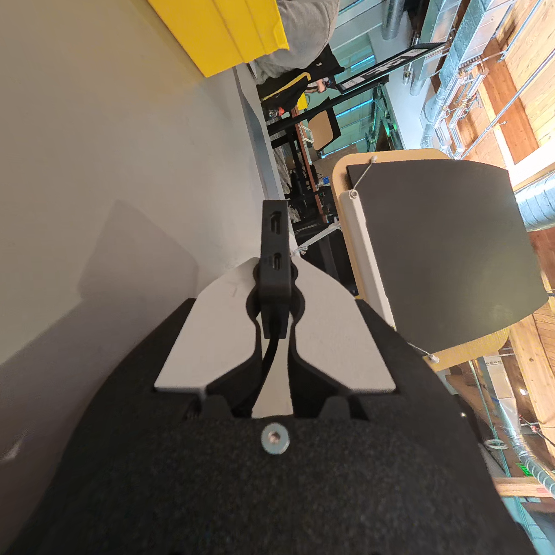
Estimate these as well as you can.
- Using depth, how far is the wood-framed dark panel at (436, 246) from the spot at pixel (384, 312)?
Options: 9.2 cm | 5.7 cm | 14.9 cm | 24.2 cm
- 14.9 cm
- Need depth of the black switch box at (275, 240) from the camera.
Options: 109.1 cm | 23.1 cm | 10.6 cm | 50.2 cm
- 10.6 cm
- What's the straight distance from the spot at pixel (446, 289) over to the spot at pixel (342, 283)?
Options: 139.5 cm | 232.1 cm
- 139.5 cm
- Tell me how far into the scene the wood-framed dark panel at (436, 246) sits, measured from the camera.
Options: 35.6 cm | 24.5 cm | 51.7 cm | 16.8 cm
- 35.6 cm
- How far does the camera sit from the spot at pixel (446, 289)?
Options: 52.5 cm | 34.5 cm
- 34.5 cm
